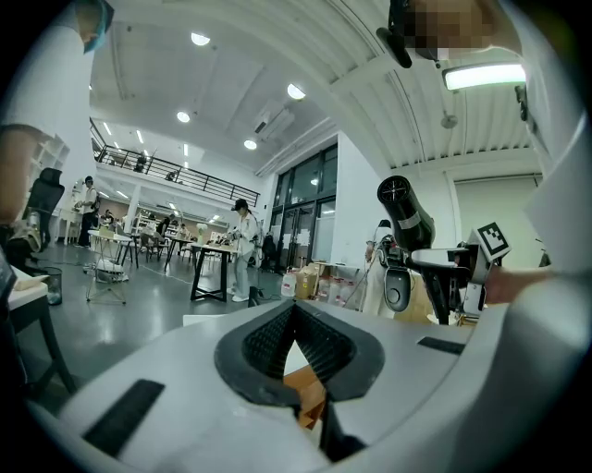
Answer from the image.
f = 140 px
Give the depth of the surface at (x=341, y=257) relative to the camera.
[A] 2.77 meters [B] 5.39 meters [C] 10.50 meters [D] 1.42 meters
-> [A] 2.77 meters
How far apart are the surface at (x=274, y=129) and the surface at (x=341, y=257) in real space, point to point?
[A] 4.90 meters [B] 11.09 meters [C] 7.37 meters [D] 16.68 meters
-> [A] 4.90 meters
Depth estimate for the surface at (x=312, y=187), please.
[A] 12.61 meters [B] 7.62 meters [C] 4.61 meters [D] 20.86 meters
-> [C] 4.61 meters
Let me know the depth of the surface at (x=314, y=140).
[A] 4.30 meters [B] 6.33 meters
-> [A] 4.30 meters
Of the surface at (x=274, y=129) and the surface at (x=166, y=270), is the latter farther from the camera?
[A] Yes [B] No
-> [B] No
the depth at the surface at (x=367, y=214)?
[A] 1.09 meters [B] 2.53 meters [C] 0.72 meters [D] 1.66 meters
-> [B] 2.53 meters
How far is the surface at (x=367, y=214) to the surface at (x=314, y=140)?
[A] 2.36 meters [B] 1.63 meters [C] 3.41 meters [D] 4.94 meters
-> [C] 3.41 meters
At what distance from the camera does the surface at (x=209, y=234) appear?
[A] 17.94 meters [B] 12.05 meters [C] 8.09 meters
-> [C] 8.09 meters
